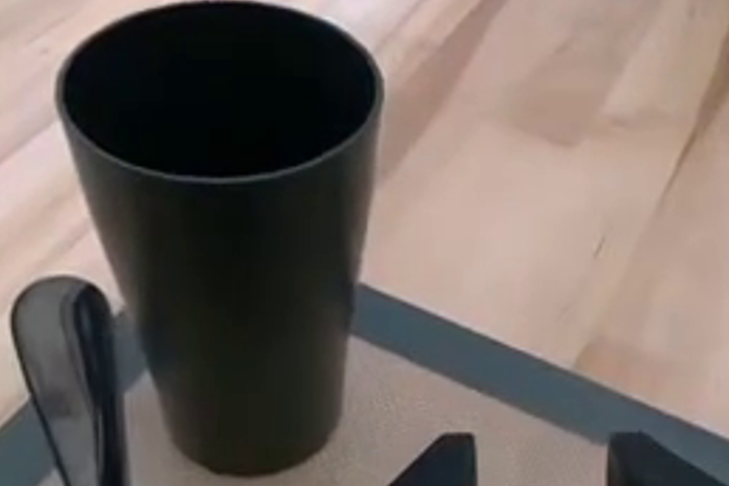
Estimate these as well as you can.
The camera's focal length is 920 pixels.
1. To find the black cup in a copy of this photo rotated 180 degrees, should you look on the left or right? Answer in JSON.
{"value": "right"}
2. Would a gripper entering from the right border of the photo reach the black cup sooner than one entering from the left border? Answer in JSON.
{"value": "no"}
